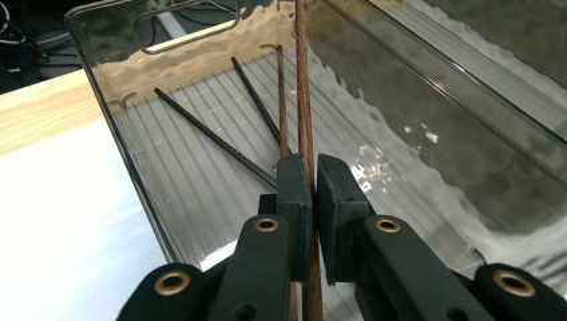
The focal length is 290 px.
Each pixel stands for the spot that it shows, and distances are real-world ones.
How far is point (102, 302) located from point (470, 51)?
0.373m

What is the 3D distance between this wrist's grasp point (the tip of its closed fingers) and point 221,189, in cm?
10.2

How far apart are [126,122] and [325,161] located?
0.610 ft

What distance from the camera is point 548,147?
140 mm

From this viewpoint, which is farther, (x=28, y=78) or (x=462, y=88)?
(x=28, y=78)

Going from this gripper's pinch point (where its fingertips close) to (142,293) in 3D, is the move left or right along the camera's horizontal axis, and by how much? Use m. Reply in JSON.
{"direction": "left", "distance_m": 0.036}

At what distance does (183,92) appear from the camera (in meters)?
0.248

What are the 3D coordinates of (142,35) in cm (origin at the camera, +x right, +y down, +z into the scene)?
(-10.8, -9.6, 22.0)

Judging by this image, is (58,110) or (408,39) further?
(58,110)

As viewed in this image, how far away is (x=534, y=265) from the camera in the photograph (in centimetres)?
18.1

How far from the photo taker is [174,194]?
0.197 m

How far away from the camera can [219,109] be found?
0.239 m

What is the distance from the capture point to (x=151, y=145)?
0.714ft

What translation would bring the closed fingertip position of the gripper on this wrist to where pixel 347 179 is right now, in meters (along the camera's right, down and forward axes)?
(0.010, -0.002, -0.025)

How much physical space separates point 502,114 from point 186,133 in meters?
0.204

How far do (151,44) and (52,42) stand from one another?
1.433m

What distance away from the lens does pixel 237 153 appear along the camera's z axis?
0.215 m

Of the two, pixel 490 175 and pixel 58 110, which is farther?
pixel 58 110

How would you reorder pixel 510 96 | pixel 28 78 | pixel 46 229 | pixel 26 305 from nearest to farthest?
pixel 26 305
pixel 46 229
pixel 510 96
pixel 28 78

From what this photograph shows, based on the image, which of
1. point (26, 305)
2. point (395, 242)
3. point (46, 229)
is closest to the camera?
point (395, 242)

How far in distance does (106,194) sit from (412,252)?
0.664 feet

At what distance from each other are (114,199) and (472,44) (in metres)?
0.358

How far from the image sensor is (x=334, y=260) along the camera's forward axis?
79 mm

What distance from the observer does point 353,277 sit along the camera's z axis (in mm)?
79

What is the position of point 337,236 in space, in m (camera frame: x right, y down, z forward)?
(0.015, 0.020, 0.078)

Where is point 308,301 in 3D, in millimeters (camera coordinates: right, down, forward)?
(7, 40, 81)

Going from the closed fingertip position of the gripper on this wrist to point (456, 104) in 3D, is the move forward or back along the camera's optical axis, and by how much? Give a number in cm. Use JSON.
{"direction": "forward", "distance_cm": 5.9}
